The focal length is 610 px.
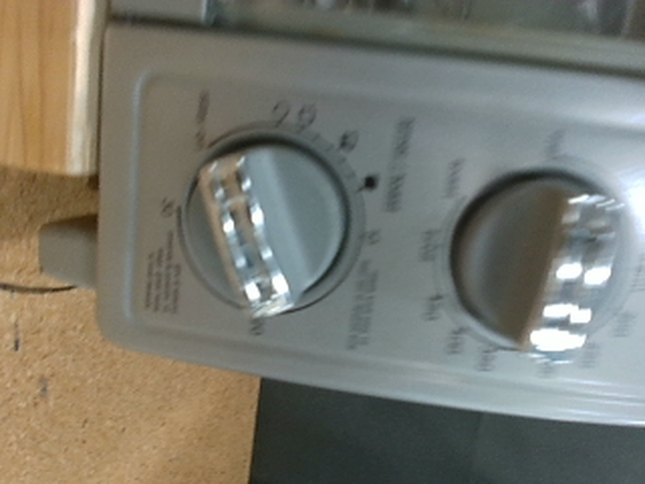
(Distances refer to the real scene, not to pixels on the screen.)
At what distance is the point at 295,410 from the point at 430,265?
43.5 cm

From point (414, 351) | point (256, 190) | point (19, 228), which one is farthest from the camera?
point (19, 228)

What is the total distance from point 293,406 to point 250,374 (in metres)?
0.409

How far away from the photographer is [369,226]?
0.140 meters

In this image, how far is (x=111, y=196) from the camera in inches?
5.84

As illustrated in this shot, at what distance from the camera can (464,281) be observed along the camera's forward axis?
0.137 metres

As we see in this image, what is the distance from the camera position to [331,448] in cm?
54.3

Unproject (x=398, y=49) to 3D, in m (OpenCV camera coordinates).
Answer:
(0.014, -0.041, 0.134)

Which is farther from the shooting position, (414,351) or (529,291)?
(414,351)

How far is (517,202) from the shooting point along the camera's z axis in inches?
5.11

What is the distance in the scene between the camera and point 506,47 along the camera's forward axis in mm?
133

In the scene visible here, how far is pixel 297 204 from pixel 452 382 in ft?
0.186

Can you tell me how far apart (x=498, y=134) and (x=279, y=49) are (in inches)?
2.01

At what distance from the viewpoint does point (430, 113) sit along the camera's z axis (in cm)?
13.3

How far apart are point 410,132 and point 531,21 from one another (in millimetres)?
36

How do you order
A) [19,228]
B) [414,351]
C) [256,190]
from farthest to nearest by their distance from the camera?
[19,228], [414,351], [256,190]

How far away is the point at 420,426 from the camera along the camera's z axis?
1.700 feet

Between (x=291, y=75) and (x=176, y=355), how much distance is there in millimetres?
74

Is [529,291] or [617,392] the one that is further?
[617,392]

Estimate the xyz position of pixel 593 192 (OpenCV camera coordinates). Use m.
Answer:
(0.056, -0.010, 0.134)

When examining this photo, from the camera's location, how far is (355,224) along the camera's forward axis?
14.0 cm

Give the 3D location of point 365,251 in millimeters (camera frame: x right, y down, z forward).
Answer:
(8, 3, 141)

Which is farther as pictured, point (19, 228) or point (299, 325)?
point (19, 228)
